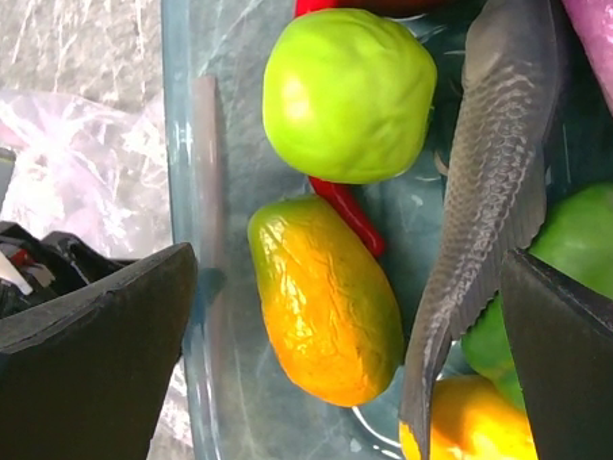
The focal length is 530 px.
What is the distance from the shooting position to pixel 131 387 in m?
0.118

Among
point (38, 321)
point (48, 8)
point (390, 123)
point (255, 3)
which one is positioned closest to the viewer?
point (38, 321)

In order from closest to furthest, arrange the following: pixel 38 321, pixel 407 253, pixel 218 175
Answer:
pixel 38 321 < pixel 407 253 < pixel 218 175

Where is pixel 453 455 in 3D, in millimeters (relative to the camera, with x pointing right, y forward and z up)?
(62, 222, -94)

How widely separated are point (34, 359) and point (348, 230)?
0.648 ft

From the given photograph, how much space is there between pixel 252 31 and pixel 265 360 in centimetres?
21.4

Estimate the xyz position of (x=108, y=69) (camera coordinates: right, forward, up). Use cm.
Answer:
(-15.8, 43.5, 12.9)

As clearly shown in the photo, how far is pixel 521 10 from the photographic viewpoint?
0.193m

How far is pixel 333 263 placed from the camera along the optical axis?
0.256 metres

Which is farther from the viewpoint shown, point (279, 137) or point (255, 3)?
point (255, 3)

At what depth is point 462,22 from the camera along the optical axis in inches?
9.96

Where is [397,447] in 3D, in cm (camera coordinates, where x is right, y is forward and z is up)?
(5.2, 30.5, -12.3)

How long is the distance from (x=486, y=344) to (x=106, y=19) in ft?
1.275

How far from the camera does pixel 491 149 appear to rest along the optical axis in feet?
0.636

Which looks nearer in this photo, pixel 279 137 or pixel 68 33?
pixel 279 137

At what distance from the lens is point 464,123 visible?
0.208 meters

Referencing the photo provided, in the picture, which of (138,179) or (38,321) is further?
(138,179)

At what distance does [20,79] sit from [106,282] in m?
0.485

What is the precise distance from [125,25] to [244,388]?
0.945 ft

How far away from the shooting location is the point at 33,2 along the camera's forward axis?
0.494 metres

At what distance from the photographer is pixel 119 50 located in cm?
42.4

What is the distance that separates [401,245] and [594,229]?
126mm

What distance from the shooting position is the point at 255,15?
1.102 feet
